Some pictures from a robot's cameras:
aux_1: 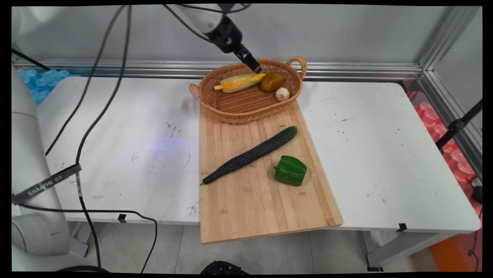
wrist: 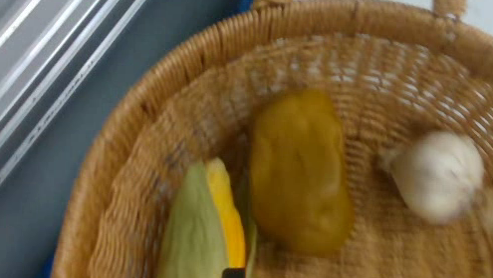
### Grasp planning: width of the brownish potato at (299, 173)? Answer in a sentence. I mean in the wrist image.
The width across the brownish potato at (299, 173) works out to 2.0 inches.

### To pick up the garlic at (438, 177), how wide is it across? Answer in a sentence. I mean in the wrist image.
The real-world width of the garlic at (438, 177) is close to 1.8 inches.

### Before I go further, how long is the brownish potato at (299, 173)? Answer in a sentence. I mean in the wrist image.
The length of the brownish potato at (299, 173) is about 3.5 inches.

